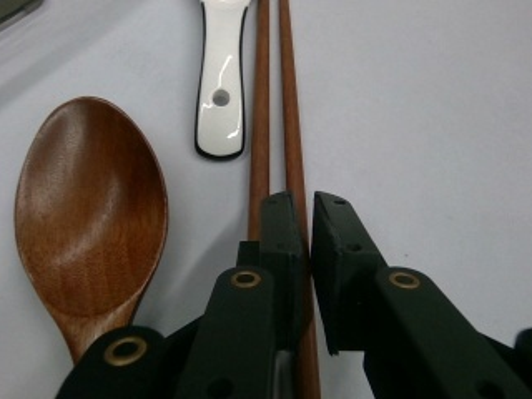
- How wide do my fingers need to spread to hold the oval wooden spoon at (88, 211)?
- 4.3 cm
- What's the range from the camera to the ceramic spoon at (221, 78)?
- 12.8 cm
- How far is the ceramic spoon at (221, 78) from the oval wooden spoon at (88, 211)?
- 6.4 cm
